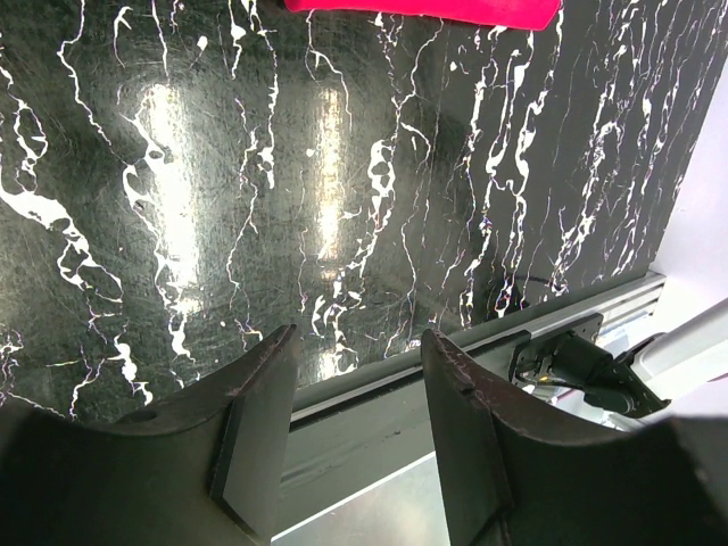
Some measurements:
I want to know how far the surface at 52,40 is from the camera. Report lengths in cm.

20.4 centimetres.

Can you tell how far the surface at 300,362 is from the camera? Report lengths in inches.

14.4 inches.

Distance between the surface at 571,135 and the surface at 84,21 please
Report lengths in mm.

431 millimetres.

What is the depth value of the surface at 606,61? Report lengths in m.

0.446 metres.

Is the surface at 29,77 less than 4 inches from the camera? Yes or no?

No.

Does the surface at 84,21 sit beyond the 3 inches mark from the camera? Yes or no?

Yes.

